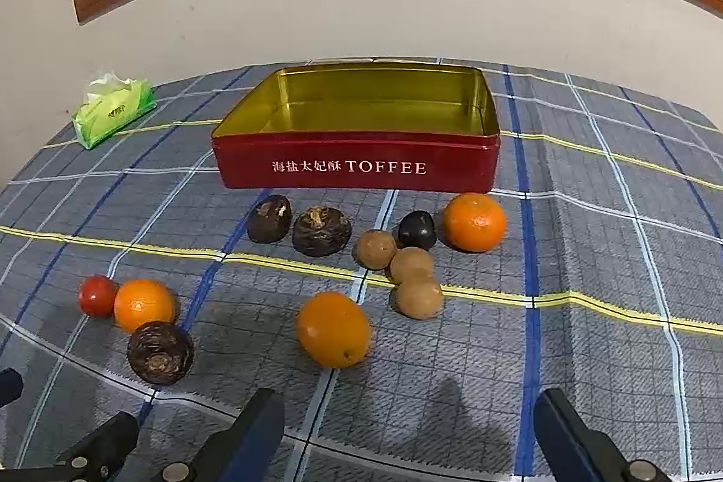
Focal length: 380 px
[request] When the orange near (331, 325) is moved to the dark round fruit near (158, 350), does it go right or left in the photo? Answer in JSON.
[reply] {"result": "left"}
[request] To land on the dark round fruit near (158, 350), should the small dark fruit near (417, 230) move up or down on screen? Answer in JSON.
[reply] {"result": "down"}
[request] In comparison with the small dark fruit near (417, 230), is the dark round fruit near (158, 350) positioned left or right in the photo? Answer in JSON.
[reply] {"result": "left"}
[request] Is the 0.03 meters finger gap too small to fit the orange near (331, 325)? Answer in JSON.
[reply] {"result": true}
[request] Toward the small dark fruit near (417, 230): must the tangerine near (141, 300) shift left or right in the frame? Answer in JSON.
[reply] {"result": "right"}
[request] On screen, must the orange near (331, 325) move down or up to reach the small dark fruit near (417, 230)? Answer in JSON.
[reply] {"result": "up"}
